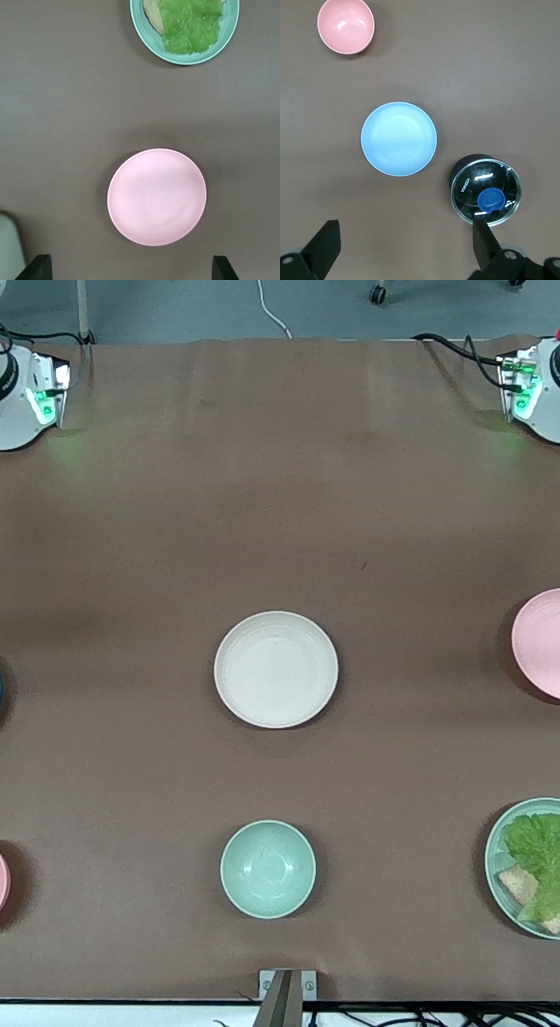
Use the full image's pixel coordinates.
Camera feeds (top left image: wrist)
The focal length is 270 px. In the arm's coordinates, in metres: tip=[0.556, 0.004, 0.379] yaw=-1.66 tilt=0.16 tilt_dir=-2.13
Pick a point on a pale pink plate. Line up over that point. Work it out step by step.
Pale pink plate: pixel (157, 197)
Where the gripper would land: (115, 173)
Gap right in the picture ≈ 0.084 m
Gap up in the picture ≈ -0.060 m
Picture right, in the arm's axes = (cos(yaw), sin(yaw)) = (cos(-1.66), sin(-1.66)) = (-0.089, -0.996)
Picture up, in the arm's axes = (-sin(yaw), cos(yaw)) = (0.996, -0.089)
Move = gap right × picture right + gap up × picture up = 0.084 × (-0.089, -0.996) + (-0.060) × (0.996, -0.089) = (-0.067, -0.078) m
New position = tip + move = (0.556, 0.004) + (-0.067, -0.078) = (0.489, -0.074) m
Distance to move = √((-0.067)² + (-0.078)²) = 0.103 m
Already lined up (within 0.02 m)? 0.103 ≥ 0.02, so no
